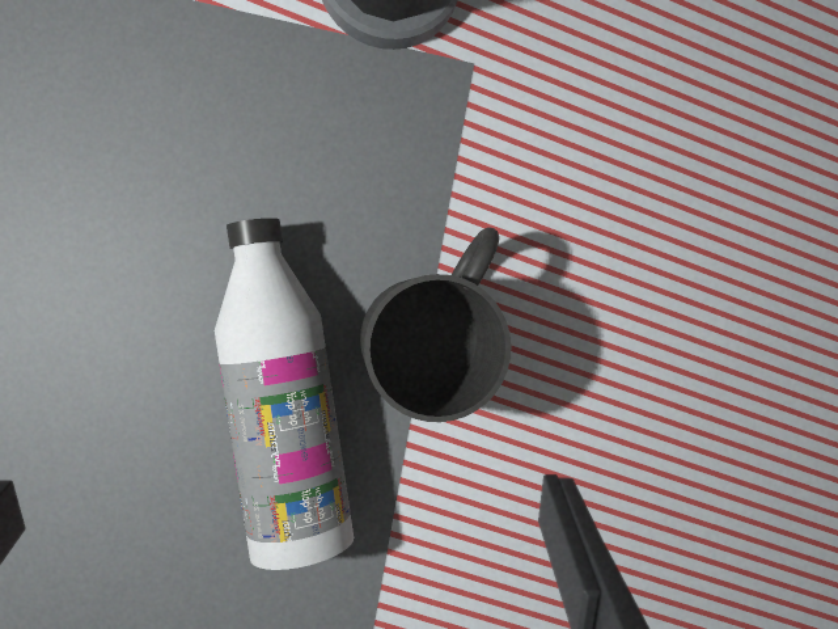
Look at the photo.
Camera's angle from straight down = 7 deg
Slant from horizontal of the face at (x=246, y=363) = 22 deg
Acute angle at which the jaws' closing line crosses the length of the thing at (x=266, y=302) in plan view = 82 deg
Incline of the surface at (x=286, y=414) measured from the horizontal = 10 deg
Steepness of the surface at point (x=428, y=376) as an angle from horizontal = 0 deg
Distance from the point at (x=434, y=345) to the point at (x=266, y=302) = 114 millimeters
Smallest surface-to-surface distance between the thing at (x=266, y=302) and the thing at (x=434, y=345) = 20 millimeters
